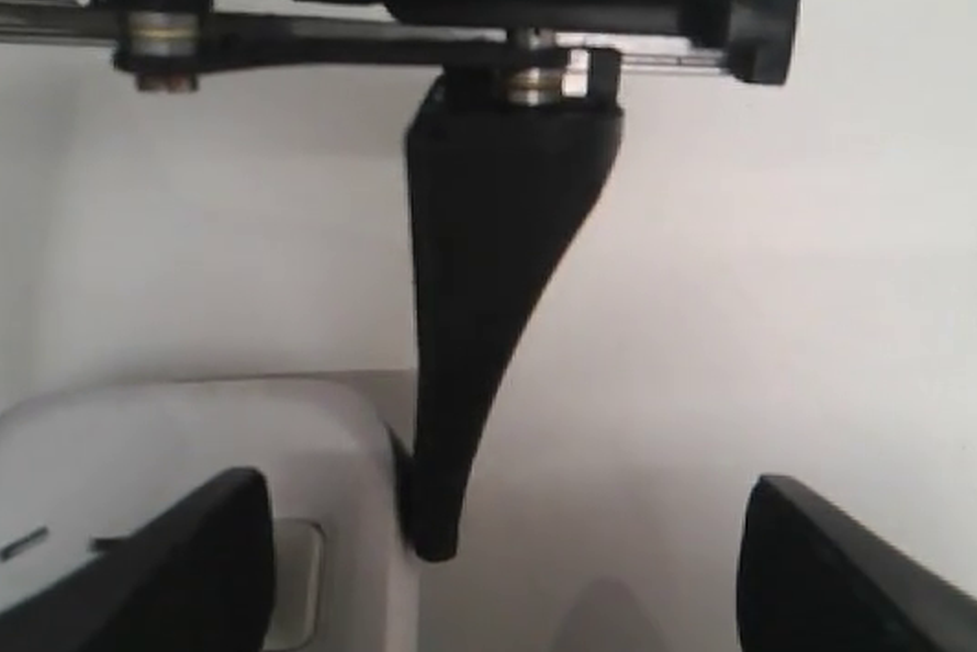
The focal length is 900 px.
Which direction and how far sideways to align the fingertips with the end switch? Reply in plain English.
It's 1.2 inches left.

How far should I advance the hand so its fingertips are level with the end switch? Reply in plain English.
0.3 inches ahead.

